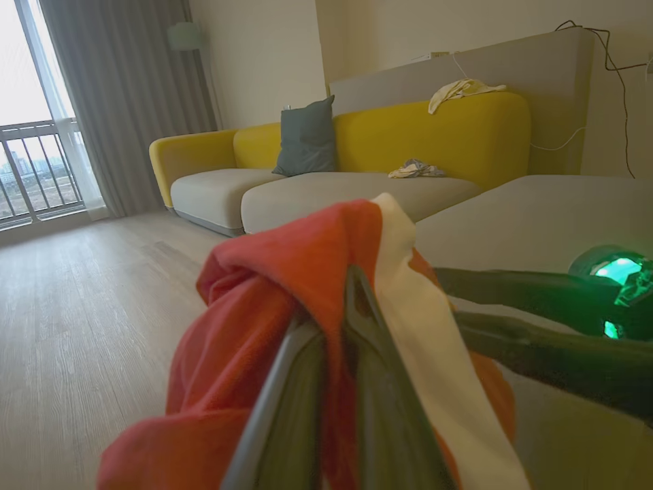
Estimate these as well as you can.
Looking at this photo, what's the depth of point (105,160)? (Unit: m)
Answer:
3.0 m
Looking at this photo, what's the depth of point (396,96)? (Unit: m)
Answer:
1.8 m
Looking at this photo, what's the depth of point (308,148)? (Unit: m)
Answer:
1.9 m
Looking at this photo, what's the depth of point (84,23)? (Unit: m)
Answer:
2.7 m
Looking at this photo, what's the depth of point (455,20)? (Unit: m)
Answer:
1.7 m
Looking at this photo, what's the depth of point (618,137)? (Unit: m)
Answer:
1.3 m
